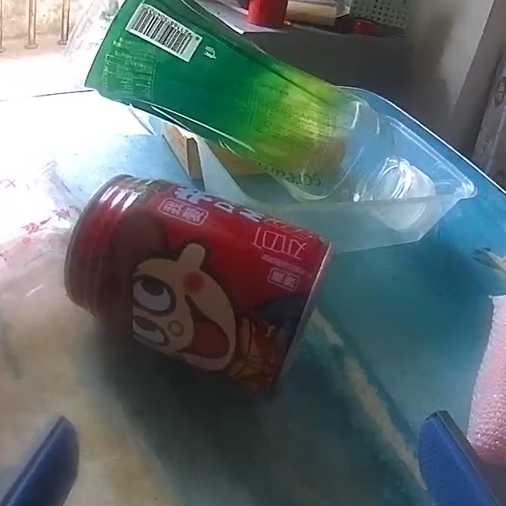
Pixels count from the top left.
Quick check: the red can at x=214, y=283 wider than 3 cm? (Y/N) Y.
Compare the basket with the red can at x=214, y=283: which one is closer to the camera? red can
